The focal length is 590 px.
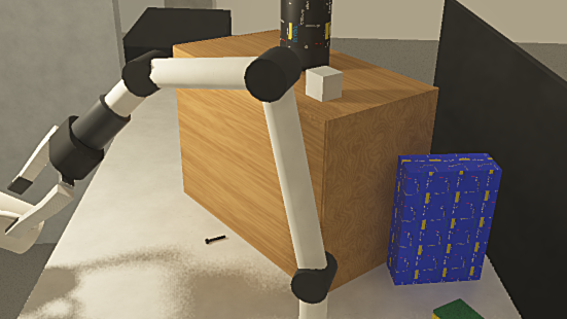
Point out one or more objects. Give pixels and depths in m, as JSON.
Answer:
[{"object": "box", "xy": [441, 217], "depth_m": 0.940}, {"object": "block", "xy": [323, 83], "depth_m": 0.883}]

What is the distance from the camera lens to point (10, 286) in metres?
2.23

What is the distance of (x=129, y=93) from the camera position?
0.84 metres

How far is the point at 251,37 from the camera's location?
1211 millimetres

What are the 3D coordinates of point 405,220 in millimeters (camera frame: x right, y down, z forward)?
(198, 99, 937)

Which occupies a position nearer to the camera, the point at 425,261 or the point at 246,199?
the point at 425,261

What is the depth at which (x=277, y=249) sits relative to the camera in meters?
1.03

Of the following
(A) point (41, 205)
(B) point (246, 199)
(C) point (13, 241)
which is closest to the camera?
(A) point (41, 205)

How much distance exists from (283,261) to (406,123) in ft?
1.05

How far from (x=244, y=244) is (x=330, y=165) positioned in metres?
0.32

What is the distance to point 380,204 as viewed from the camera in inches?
38.56

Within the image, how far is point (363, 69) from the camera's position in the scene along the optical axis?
1.04 m

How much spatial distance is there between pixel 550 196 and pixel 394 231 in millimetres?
377

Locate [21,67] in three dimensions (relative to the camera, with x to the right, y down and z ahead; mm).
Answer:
(-899, -317, 2144)

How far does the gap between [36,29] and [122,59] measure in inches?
11.25

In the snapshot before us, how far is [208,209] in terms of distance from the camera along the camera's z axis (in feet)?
3.96

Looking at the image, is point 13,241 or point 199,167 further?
point 199,167

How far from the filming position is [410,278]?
3.251 feet
